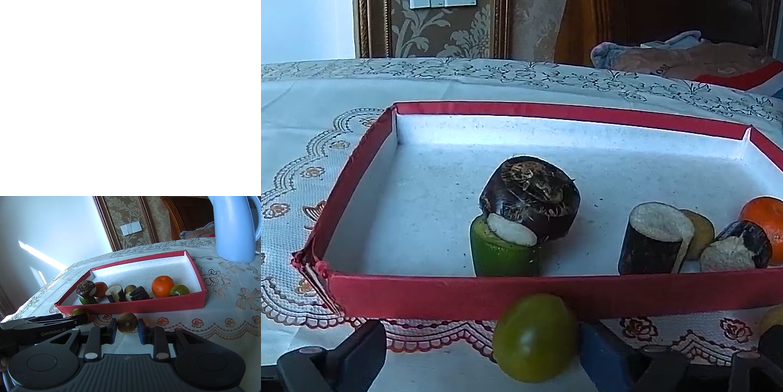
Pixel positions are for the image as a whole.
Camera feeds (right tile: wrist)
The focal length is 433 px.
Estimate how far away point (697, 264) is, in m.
0.21
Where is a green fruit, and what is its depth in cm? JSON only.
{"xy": [533, 337], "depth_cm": 14.4}
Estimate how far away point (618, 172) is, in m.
0.31
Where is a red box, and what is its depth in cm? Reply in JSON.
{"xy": [602, 292], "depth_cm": 17.0}
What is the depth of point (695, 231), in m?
0.20
